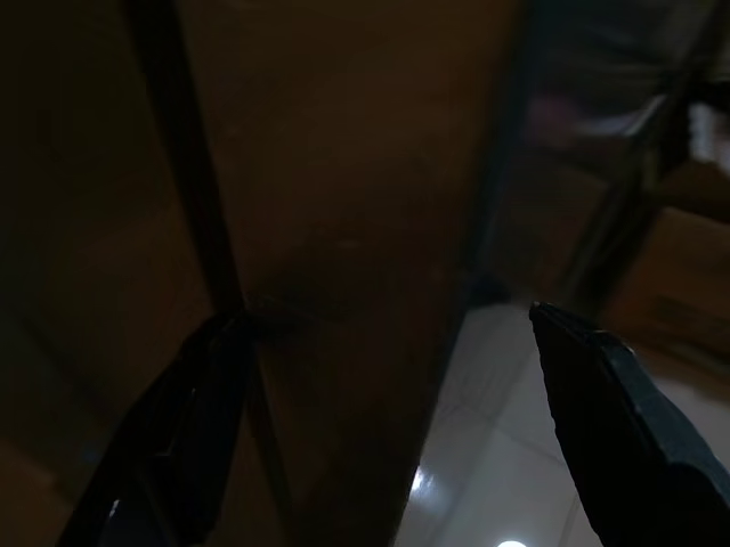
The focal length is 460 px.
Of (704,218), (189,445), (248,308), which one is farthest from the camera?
(704,218)

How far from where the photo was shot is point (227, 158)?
7.9 centimetres

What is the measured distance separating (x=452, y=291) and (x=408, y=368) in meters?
0.022

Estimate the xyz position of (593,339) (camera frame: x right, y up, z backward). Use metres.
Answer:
(0.042, -0.012, -0.083)

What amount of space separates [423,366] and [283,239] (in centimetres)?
3.7

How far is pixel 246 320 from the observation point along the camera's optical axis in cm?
9.9

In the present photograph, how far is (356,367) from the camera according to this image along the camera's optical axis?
0.100 meters

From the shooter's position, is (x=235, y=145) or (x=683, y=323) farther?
(x=683, y=323)

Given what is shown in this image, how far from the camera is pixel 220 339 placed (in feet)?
0.283

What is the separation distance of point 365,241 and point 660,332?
39.18 inches

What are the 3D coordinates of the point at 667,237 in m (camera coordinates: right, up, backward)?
(0.530, 0.065, -0.791)

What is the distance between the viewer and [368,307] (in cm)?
8.9

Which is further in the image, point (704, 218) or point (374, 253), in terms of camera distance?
point (704, 218)

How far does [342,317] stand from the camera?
0.093m

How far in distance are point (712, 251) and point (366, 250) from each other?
0.923 metres

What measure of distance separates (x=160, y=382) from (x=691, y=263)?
94.6 centimetres

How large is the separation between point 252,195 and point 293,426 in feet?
0.226

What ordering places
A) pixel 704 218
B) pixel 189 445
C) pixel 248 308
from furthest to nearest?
pixel 704 218, pixel 248 308, pixel 189 445

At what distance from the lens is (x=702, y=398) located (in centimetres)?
86.2

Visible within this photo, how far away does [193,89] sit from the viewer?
0.073 meters

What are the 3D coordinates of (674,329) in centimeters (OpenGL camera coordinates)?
(59.2, -10.6, -86.4)

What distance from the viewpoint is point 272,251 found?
0.089 meters

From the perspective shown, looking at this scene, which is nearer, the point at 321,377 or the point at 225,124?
the point at 225,124
